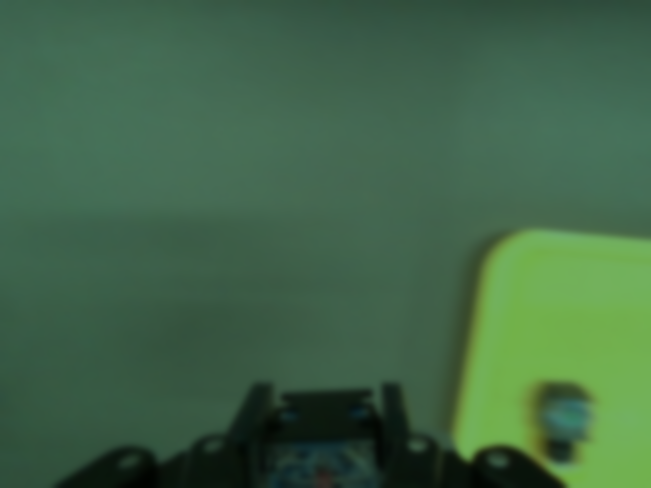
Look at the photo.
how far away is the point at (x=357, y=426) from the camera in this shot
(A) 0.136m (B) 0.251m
(A) 0.136m

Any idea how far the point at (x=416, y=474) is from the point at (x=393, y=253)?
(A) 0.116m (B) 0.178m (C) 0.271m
(C) 0.271m

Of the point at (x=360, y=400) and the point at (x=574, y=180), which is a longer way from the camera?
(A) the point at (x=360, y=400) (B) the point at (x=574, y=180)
(B) the point at (x=574, y=180)

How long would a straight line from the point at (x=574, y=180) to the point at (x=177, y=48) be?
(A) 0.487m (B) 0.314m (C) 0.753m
(B) 0.314m

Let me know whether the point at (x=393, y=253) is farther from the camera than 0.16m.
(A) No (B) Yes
(B) Yes

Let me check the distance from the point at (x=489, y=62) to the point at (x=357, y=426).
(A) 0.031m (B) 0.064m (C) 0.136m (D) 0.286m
(D) 0.286m

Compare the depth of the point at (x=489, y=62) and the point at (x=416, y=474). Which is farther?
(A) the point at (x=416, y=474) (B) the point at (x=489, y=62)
(B) the point at (x=489, y=62)

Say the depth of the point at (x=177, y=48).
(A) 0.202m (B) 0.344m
(B) 0.344m

